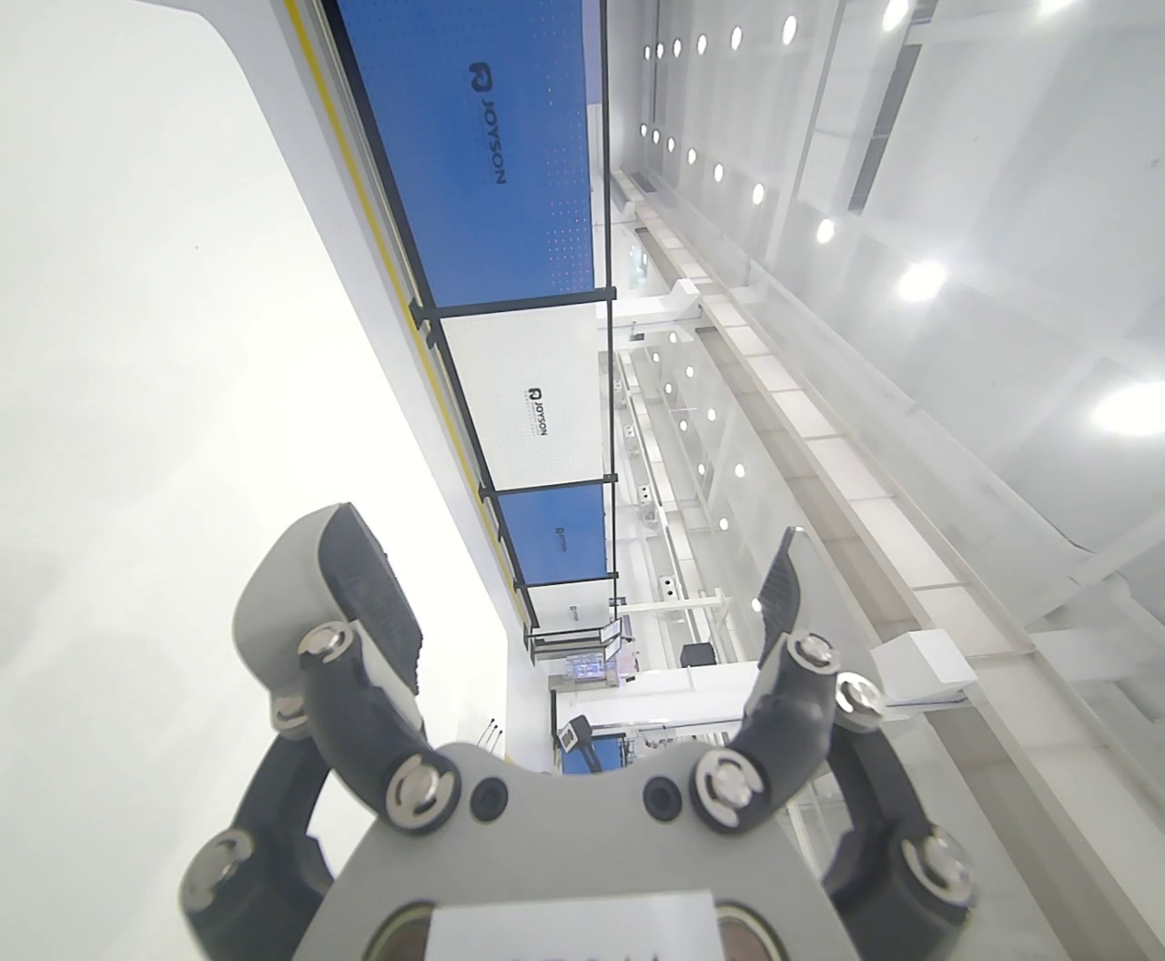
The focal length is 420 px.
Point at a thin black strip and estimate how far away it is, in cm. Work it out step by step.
Pixel: (596, 295)
Opposite edges: (420, 315), (616, 293)
Size in pixels = sqrt((616 - 420)**2 + (315 - 293)**2) = 197 px
True size ~ 101.3 cm
Depth = focal length * true size / size in pixels = 420 * 101.3 / 197 = 216.0 cm
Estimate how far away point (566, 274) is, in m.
2.111
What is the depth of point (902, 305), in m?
3.393
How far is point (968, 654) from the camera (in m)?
2.740
